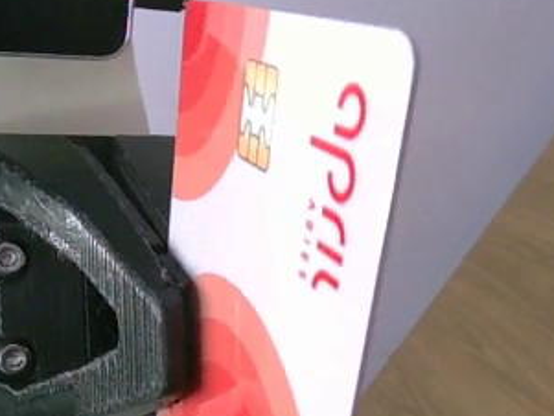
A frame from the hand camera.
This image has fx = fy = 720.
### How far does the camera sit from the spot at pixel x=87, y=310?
14.6 cm

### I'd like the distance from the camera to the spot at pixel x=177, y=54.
67.1 cm

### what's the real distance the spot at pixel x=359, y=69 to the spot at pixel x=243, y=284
3.4 cm

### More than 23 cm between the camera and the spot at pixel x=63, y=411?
nope

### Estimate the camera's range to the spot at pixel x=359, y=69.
6.5 cm

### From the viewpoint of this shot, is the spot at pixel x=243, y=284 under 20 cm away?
yep

